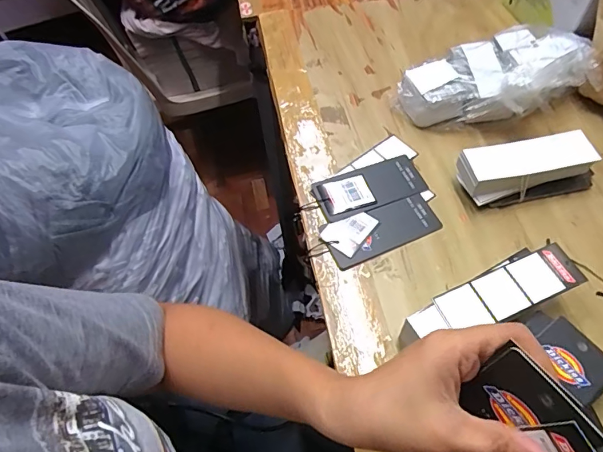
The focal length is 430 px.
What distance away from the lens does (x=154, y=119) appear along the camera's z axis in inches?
27.11

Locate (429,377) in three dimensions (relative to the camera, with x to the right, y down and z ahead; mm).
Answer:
(64, 75, 212)

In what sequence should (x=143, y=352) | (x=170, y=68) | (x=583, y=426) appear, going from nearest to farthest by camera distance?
(x=583, y=426) < (x=143, y=352) < (x=170, y=68)

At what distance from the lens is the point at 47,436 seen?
8.57 inches

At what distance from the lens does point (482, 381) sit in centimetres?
21.7

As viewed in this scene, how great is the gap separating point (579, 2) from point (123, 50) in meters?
0.985

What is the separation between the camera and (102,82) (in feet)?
2.194

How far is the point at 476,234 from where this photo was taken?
1.321 feet

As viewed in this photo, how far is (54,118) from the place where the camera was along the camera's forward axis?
0.637m

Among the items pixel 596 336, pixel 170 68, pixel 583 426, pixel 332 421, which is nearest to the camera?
pixel 583 426

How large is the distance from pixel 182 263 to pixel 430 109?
1.660 feet

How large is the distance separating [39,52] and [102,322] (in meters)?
0.555

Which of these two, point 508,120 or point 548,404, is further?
point 508,120

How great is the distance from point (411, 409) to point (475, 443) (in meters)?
0.033

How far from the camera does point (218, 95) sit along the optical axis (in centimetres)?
122.4

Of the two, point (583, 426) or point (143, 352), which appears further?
point (143, 352)

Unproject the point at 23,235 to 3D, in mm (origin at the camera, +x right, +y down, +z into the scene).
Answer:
(-327, 11, 505)

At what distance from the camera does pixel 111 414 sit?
0.833 feet

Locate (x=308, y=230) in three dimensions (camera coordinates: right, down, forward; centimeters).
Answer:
(0.6, 0.4, 40.8)

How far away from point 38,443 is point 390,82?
18.58 inches

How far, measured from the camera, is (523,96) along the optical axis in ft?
1.346

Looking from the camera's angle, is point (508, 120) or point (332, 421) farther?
point (508, 120)

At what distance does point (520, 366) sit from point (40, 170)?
0.530 m
